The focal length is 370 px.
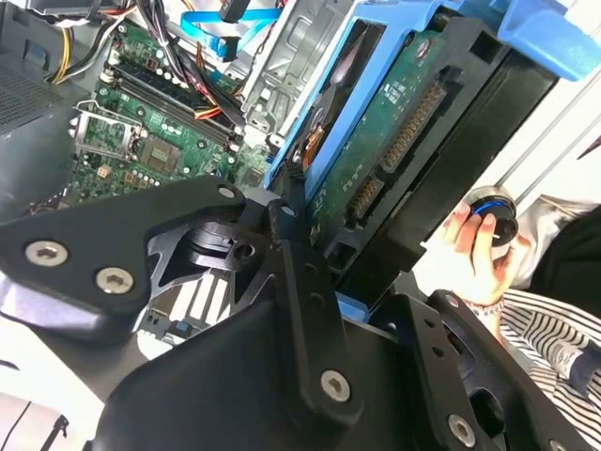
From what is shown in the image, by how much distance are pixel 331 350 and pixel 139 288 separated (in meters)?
0.036

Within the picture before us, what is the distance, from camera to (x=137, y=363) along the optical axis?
0.065m

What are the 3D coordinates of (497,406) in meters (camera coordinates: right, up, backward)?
(0.049, -0.045, -0.091)

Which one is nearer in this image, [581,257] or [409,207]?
[409,207]

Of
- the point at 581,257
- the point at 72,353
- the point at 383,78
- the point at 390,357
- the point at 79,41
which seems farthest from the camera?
the point at 581,257

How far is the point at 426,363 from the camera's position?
0.079 m

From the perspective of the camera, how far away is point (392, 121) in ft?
0.323

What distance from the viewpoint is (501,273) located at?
1.599 ft

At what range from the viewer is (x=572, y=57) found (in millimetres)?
75

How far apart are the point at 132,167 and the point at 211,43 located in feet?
0.901

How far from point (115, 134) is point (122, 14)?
0.134 m

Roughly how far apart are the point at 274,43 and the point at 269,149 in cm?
18.3

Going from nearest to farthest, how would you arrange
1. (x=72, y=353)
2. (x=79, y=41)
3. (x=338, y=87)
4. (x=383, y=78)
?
(x=72, y=353) → (x=383, y=78) → (x=338, y=87) → (x=79, y=41)

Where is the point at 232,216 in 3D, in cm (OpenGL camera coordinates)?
(-1.9, 0.2, -10.8)

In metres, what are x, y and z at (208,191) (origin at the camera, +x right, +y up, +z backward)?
(-0.025, 0.009, -0.105)

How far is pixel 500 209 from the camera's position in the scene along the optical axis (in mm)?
451

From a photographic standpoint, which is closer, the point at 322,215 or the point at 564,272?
the point at 322,215

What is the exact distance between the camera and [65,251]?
0.066m

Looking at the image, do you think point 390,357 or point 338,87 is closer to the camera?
point 390,357

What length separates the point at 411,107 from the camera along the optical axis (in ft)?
0.304

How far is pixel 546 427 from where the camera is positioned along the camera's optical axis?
0.262 feet

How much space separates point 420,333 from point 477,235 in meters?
0.402

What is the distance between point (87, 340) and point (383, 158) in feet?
0.257
